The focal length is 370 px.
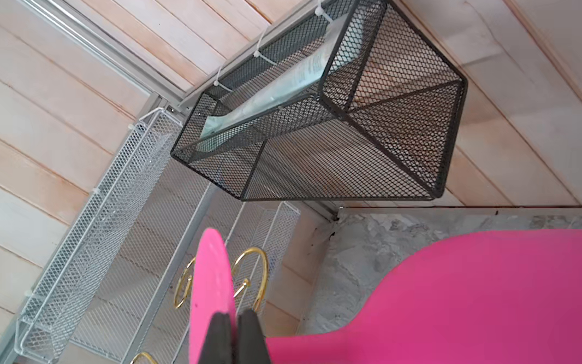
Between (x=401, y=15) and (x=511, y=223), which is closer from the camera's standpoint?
(x=401, y=15)

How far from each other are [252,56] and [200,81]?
0.22 metres

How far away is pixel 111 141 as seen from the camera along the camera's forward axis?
59.4 cm

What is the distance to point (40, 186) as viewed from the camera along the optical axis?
1.751 feet

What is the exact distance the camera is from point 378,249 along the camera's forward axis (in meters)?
0.68

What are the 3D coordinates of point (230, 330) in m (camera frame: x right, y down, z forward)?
(-0.015, 0.031, 0.088)

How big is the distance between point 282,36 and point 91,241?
1.280 ft

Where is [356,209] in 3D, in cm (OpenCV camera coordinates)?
(12.3, 4.7, 78.5)

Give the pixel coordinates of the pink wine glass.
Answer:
(528,340)

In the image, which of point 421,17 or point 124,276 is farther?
point 124,276

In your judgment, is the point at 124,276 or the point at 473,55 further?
the point at 124,276

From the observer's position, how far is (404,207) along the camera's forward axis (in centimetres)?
70.0

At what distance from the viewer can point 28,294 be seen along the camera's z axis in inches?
19.35

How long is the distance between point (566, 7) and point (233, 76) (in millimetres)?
332

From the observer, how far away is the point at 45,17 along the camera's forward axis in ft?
1.73

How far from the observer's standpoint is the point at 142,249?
0.62m

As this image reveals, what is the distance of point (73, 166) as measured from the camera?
56.1 cm

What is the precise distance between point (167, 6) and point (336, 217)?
536mm
